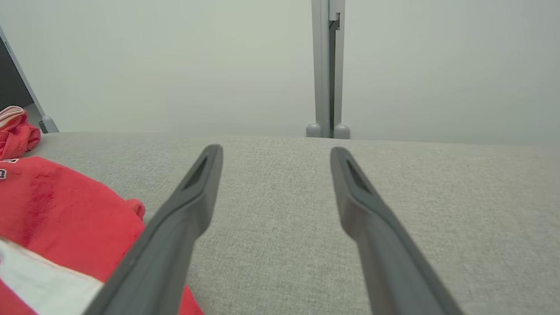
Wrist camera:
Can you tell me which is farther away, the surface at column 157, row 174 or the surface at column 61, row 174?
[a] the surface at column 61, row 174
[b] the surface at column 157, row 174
[b]
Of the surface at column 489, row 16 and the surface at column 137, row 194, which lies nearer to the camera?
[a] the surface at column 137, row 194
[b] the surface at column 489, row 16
[a]
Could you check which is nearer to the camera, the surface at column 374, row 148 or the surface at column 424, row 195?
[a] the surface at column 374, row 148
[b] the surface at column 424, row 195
[b]
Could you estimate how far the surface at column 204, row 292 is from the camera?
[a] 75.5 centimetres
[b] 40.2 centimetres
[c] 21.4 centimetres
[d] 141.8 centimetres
[c]
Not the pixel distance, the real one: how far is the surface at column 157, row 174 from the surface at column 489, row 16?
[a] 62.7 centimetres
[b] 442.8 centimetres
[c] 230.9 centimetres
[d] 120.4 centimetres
[a]
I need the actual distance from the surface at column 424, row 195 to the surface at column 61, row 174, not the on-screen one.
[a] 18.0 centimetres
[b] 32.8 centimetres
[b]
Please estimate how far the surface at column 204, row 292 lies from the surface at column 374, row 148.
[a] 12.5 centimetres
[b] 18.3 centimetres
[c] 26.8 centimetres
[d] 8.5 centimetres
[c]
